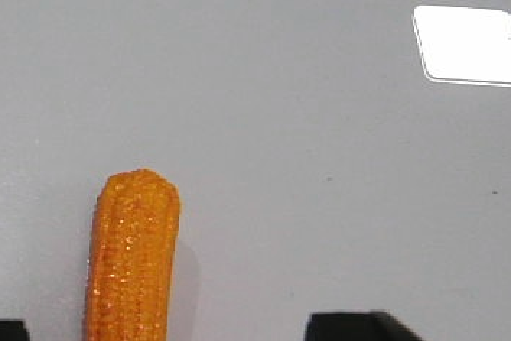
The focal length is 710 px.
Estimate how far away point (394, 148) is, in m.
0.46
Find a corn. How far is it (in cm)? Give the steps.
Position in the image: (134, 229)
Endpoints: (87, 298), (166, 307)
Size in pixels = √((166 - 87)² + (307 - 298)²) = 80 px
Physical size ≈ 3.8 cm
Distance from the camera = focal length · physical size / size in pixels = 710 · 3.8 / 80 = 33.7 cm
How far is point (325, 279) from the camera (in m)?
0.40
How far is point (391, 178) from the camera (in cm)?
44.3
